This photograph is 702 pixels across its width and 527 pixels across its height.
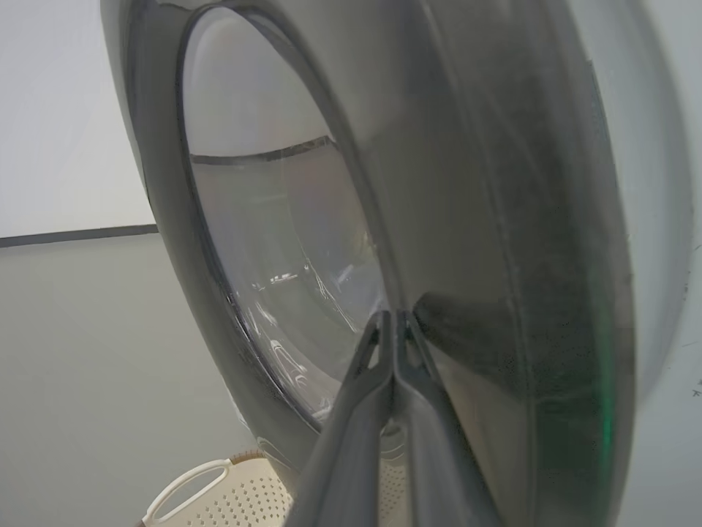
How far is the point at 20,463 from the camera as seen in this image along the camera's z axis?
62.2 centimetres

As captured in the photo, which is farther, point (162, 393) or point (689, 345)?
point (162, 393)

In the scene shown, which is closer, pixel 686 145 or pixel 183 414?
pixel 686 145

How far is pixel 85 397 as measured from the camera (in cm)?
74.7

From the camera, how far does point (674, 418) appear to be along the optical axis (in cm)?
12.3

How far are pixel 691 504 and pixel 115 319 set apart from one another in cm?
114.5

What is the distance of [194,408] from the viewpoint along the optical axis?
707mm

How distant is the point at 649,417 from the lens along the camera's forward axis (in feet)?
0.427

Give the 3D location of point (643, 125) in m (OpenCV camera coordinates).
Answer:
(0.088, -0.042, 0.098)

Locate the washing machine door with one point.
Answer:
(498, 241)

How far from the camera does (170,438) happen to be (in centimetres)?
65.1

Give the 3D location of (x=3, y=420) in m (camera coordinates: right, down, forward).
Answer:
(-0.675, 0.305, 0.707)

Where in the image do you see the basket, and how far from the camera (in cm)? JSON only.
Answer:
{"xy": [234, 504], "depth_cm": 46.0}

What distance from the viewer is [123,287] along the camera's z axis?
1088 millimetres

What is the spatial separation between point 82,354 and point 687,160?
1083mm

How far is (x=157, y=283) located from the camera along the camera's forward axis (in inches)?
44.35

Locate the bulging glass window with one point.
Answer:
(264,249)

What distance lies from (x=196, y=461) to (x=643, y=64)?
2.374 ft

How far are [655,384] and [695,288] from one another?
0.043 meters

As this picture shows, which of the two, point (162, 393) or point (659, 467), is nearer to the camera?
point (659, 467)

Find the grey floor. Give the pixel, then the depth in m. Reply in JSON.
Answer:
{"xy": [59, 380], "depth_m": 0.794}
